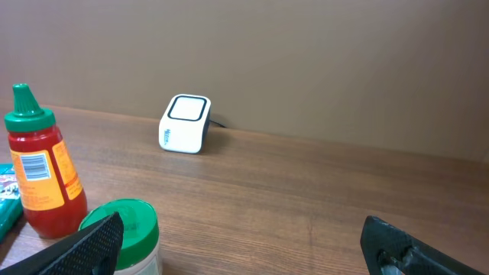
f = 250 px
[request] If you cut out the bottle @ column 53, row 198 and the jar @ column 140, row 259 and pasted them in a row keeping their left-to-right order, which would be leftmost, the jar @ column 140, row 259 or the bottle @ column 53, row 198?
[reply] the bottle
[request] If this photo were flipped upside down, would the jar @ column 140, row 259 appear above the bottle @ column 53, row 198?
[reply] yes
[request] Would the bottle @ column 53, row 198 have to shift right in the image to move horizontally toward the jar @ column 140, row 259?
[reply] yes
